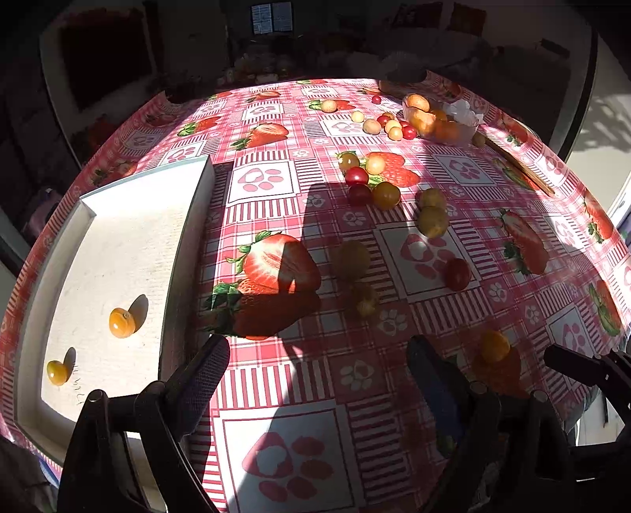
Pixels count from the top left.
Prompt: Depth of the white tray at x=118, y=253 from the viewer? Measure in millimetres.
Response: 177 mm

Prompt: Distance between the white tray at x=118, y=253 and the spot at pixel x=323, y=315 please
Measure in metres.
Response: 0.203 m

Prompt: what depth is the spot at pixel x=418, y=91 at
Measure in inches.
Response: 19.1 in

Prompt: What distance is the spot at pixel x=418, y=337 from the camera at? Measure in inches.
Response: 4.0 in

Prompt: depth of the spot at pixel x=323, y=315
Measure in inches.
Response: 5.8 in

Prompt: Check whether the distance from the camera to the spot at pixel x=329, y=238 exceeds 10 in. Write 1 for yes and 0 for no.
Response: 0

